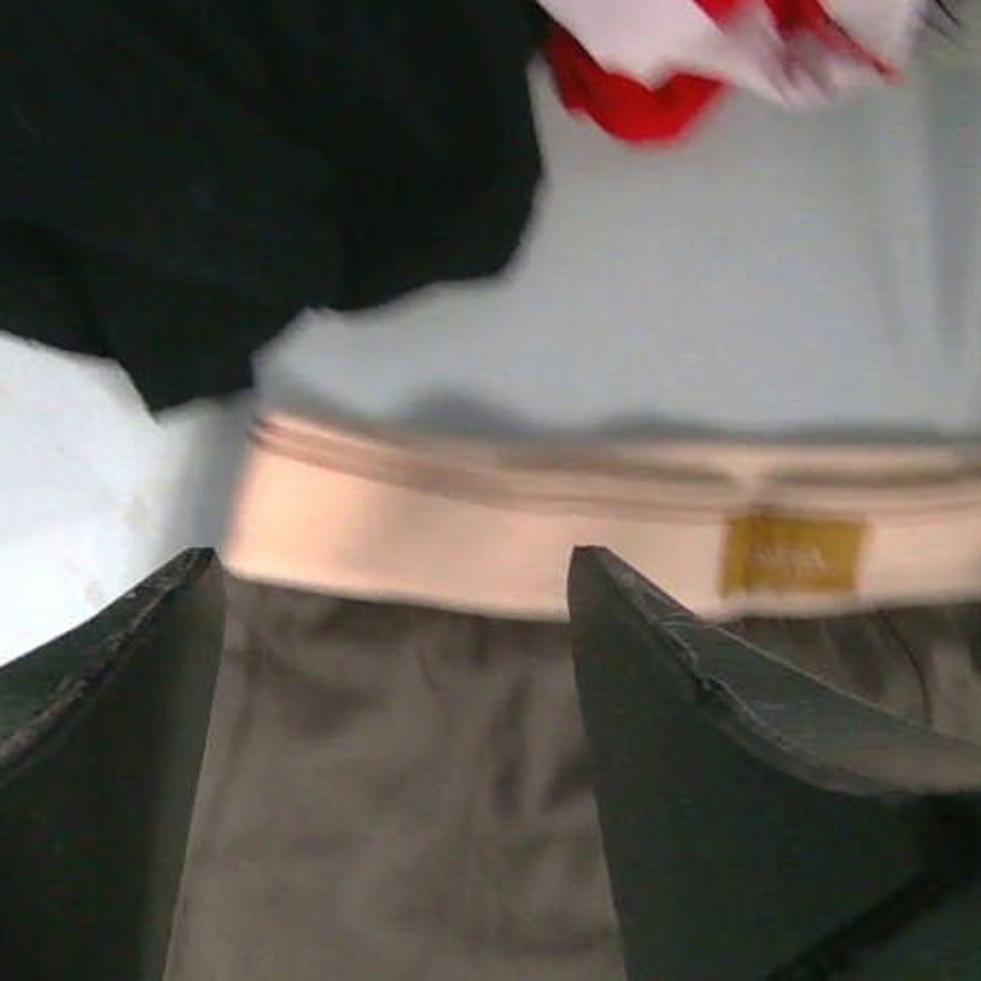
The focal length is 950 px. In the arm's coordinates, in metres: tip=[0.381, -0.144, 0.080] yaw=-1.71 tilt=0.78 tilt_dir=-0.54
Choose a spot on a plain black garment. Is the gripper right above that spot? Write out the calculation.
Plain black garment: at (187, 125)
Where the gripper would land: (287, 497)
Offset right in the picture ≈ -0.023 m
Offset up in the picture ≈ 0.073 m
Picture right, in the arm's axes = (cos(yaw), sin(yaw)) = (cos(-1.71), sin(-1.71)) = (-0.139, -0.990)
Picture up, in the arm's axes = (-sin(yaw), cos(yaw)) = (0.990, -0.139)
Move = offset right × picture right + offset up × picture up = -0.023 × (-0.139, -0.990) + 0.073 × (0.990, -0.139) = (0.075, 0.013) m
Target = tip + move = (0.381, -0.144) + (0.075, 0.013) = (0.456, -0.131) m
Length of the move = √(0.075² + 0.013²) = 0.076 m
Lined up (within 0.02 m)? 0.076 ≥ 0.02, so no
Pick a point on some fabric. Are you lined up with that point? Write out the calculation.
Fabric: at (644, 27)
Where the gripper would land: (287, 497)
Offset right in the picture ≈ 0.059 m
Offset up in the picture ≈ 0.093 m
Picture right, in the arm's axes = (cos(yaw), sin(yaw)) = (cos(-1.71), sin(-1.71)) = (-0.139, -0.990)
Picture up, in the arm's axes = (-sin(yaw), cos(yaw)) = (0.990, -0.139)
Move = offset right × picture right + offset up × picture up = 0.059 × (-0.139, -0.990) + 0.093 × (0.990, -0.139) = (0.084, -0.071) m
Target = tip + move = (0.381, -0.144) + (0.084, -0.071) = (0.465, -0.215) m
Length of the move = √(0.084² + (-0.071)²) = 0.110 m
Lined up (within 0.02 m)? 0.110 ≥ 0.02, so no
